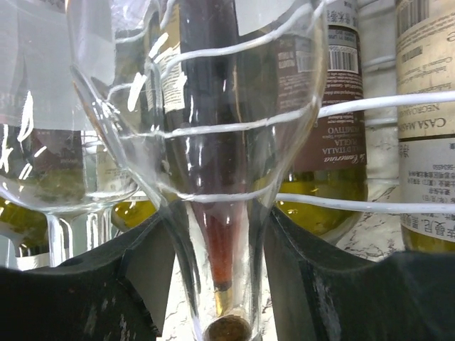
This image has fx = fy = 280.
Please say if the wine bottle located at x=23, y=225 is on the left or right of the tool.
left
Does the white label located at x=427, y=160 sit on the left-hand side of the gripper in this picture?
no
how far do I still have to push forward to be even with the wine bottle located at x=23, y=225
2 cm
